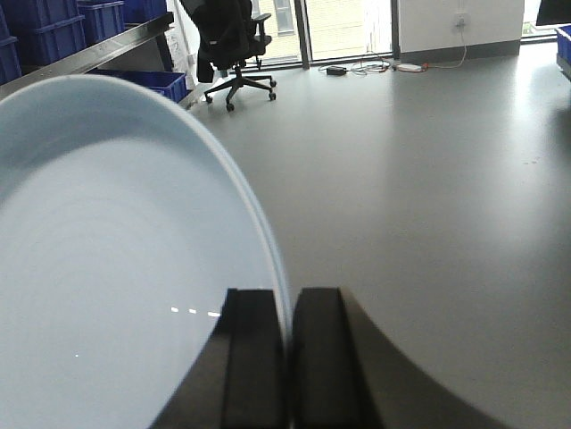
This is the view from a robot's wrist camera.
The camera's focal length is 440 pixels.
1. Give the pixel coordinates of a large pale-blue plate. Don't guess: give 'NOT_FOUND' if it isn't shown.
(116,268)
